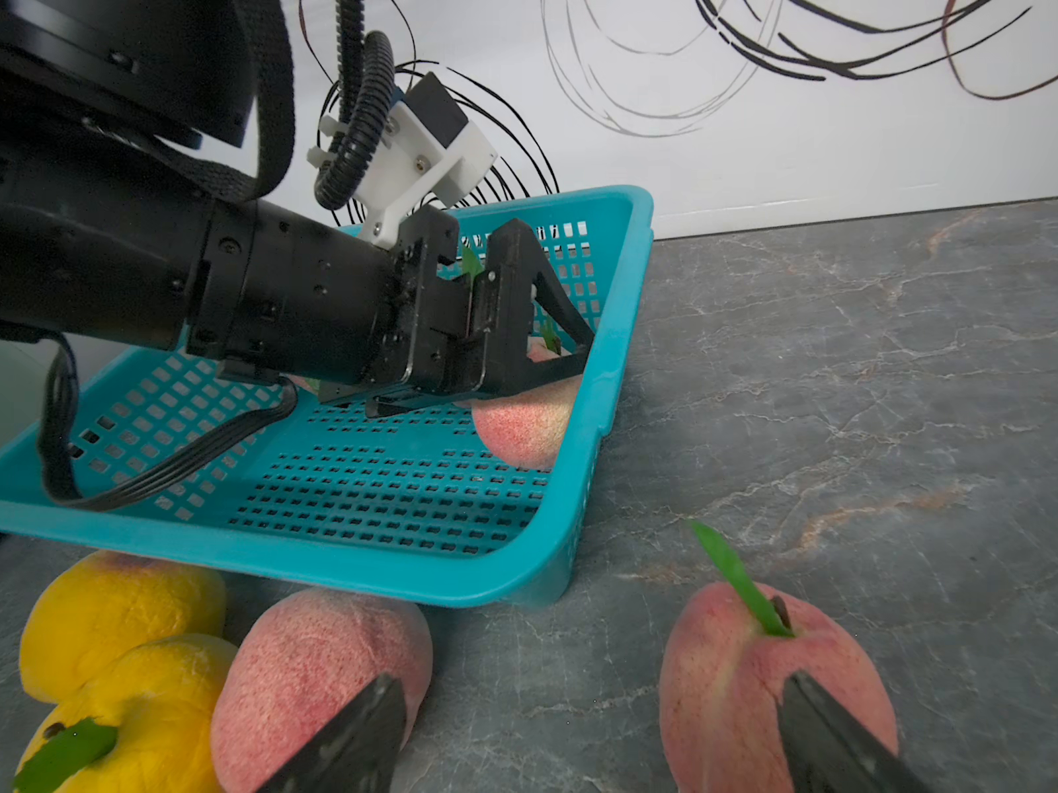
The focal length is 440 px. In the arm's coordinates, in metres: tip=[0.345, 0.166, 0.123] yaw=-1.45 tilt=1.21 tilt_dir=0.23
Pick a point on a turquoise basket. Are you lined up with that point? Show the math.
Turquoise basket: pixel (344, 502)
Going straight down, the gripper lands at: (655, 712)
Gap right in the image ≈ -0.213 m
Gap up in the image ≈ 0.125 m
Image right, in the arm's axes = (cos(yaw), sin(yaw)) = (cos(-1.45), sin(-1.45)) = (0.121, -0.993)
Image up, in the arm's axes = (-sin(yaw), cos(yaw)) = (0.993, 0.121)
Move = gap right · image right + gap up · image up = -0.213 · (0.121, -0.993) + 0.125 · (0.993, 0.121) = (0.098, 0.227) m
Goal = tip + move = (0.345, 0.166) + (0.098, 0.227) = (0.443, 0.393) m
Length of the move = √(0.098² + 0.227²) = 0.247 m
Lined up (within 0.02 m)? 0.247 ≥ 0.02, so no
